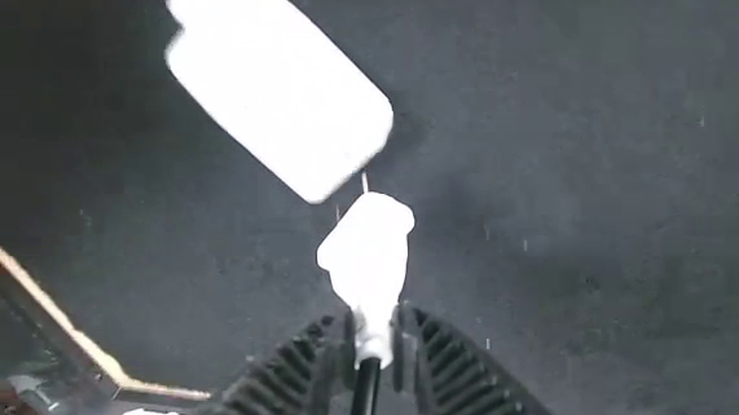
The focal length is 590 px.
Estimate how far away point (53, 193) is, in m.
0.181
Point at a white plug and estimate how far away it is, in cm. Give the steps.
Location: (251, 58)
Edge pixels: (219, 125), (317, 27)
Size in pixels = √((317 − 219)² + (125 − 27)²) = 139 px
True size ≈ 3.8 cm
Depth = focal length × true size / size in pixels = 590 × 3.8 / 139 = 16.1 cm
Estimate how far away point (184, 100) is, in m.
0.161
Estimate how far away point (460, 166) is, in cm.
16.4
